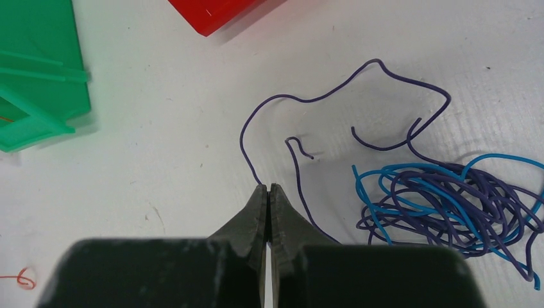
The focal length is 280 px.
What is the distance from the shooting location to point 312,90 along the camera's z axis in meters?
0.18

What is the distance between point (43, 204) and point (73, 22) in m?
0.22

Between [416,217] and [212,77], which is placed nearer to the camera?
[416,217]

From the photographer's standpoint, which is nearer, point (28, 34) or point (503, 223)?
point (503, 223)

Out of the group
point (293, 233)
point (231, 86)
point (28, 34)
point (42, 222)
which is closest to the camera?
point (293, 233)

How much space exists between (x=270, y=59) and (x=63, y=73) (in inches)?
7.91

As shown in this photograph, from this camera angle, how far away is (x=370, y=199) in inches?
6.69

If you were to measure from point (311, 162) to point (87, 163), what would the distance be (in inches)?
9.62

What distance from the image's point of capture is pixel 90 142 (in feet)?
0.94

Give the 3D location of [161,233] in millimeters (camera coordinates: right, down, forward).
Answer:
(-99, 73, 253)

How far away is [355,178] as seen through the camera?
17.3cm

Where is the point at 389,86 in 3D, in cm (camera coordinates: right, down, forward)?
(7.1, -3.9, 16.1)

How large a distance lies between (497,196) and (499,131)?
0.110ft

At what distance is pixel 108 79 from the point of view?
26.7 centimetres

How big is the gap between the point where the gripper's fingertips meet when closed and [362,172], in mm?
64

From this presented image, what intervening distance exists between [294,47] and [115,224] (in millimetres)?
245

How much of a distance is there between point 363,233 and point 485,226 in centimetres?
6.4

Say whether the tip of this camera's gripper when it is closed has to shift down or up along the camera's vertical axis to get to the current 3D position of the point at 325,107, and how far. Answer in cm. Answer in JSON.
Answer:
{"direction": "up", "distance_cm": 4.8}

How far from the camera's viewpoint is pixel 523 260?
5.46 inches

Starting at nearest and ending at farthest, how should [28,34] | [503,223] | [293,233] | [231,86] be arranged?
[293,233] → [503,223] → [231,86] → [28,34]

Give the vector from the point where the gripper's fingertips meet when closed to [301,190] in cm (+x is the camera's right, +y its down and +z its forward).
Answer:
(2.4, 0.8, 4.1)

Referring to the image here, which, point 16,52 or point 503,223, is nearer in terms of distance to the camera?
point 503,223

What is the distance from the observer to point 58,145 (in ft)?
1.02

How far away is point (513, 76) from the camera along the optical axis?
136mm

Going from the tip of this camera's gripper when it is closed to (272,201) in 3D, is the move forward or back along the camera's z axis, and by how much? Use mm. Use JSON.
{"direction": "back", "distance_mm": 37}

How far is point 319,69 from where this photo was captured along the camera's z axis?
0.18 m

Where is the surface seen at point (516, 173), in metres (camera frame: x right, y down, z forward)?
(0.126, 0.010, 0.137)
